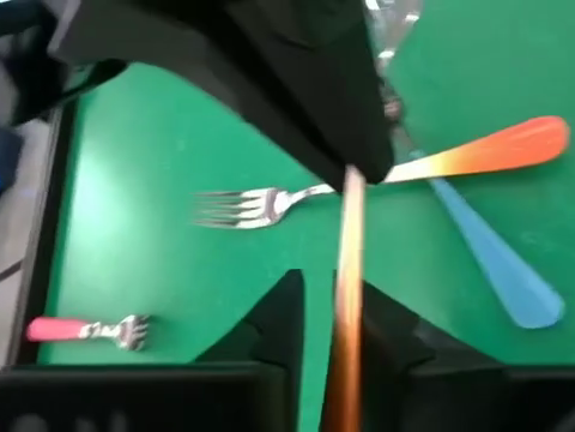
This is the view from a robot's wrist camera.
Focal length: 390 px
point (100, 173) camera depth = 15 inches
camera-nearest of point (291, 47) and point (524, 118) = point (291, 47)
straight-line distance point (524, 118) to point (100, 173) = 14 inches
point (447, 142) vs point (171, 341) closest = point (447, 142)
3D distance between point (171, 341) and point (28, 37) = 8 inches
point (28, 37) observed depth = 4 inches
